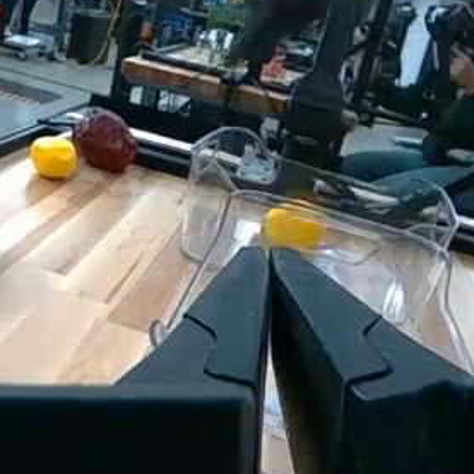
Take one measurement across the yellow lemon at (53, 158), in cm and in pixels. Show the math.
Actual size: about 5.1 cm
Endpoints: (31, 158), (76, 158)
Apparent size = 76 - 31 = 45 px
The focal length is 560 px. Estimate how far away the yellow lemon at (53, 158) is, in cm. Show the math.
Depth = focal length * actual size / apparent size = 560 * 5.1 / 45 = 63.5 cm
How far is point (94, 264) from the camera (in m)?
0.496
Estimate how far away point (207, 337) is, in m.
0.069
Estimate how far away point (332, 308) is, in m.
0.077
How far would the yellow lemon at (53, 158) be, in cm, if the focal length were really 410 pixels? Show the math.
Depth = focal length * actual size / apparent size = 410 * 5.1 / 45 = 46.5 cm
